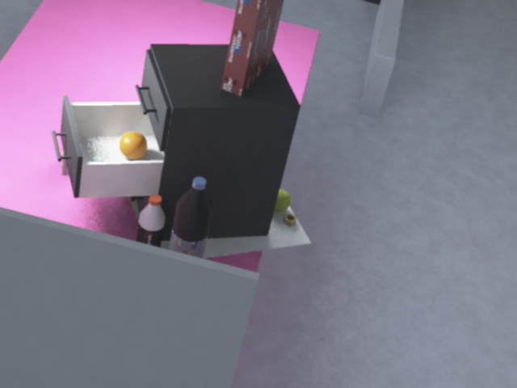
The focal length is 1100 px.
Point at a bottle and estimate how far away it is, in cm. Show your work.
Location: (192, 221)
Edge pixels: (176, 212), (210, 219)
Span in the image = sqrt((210 - 176)**2 + (219 - 212)**2) = 35 px
Physical span ~ 8.3 cm
Depth = focal length * physical span / span in the image = 1100 * 8.3 / 35 = 260.9 cm
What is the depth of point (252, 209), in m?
2.89
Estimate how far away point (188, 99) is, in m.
2.64
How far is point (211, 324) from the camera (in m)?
2.14
